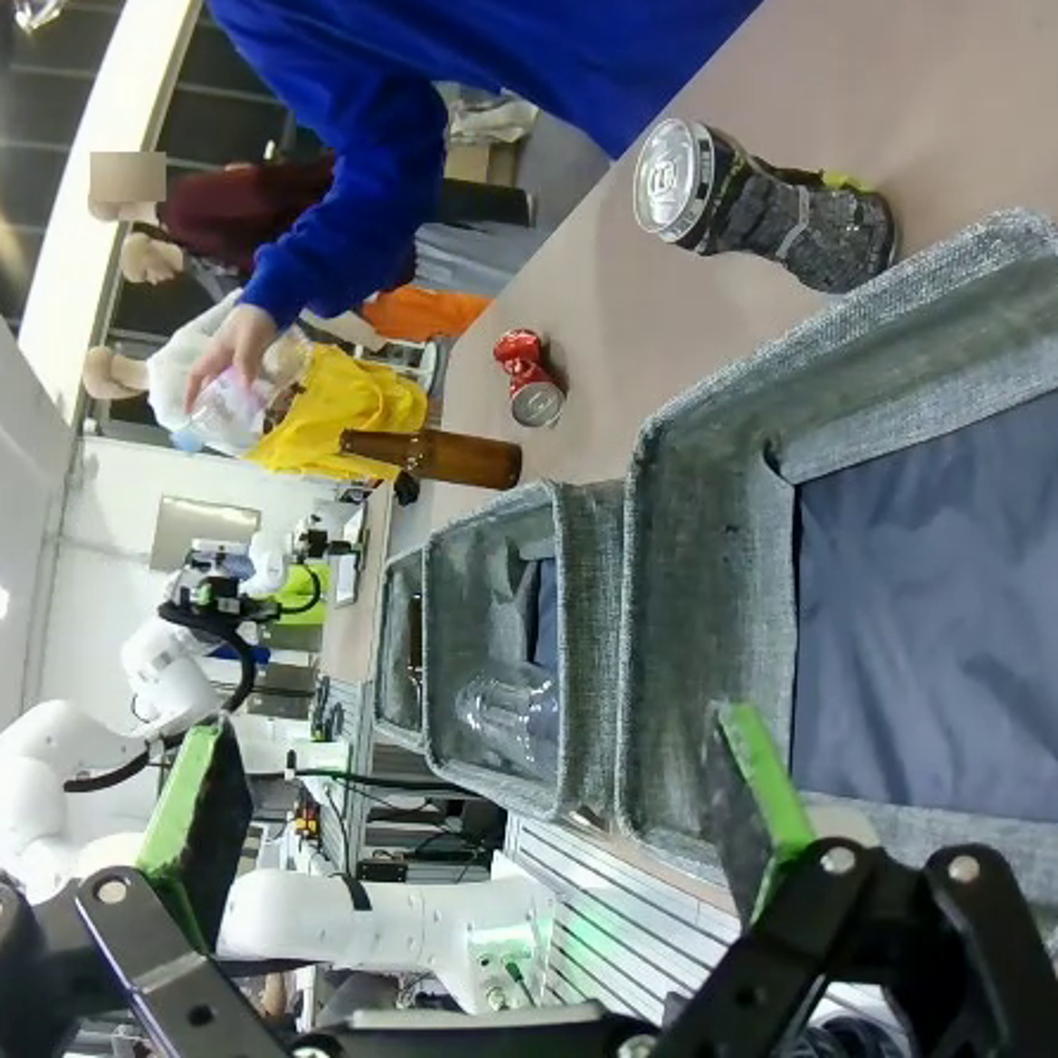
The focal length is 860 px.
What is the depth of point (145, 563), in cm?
524.7
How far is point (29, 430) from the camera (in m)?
4.503
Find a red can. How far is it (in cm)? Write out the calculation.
Position in the image: (520, 347)
Opposite edges: (515, 331), (544, 424)
Size in the image = √((544 − 515)² + (424 − 331)²) = 97 px
Actual size ≈ 9.9 cm
Depth = focal length × actual size ÷ size in the image = 860 × 9.9 ÷ 97 = 87.8 cm
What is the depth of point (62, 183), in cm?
469.1
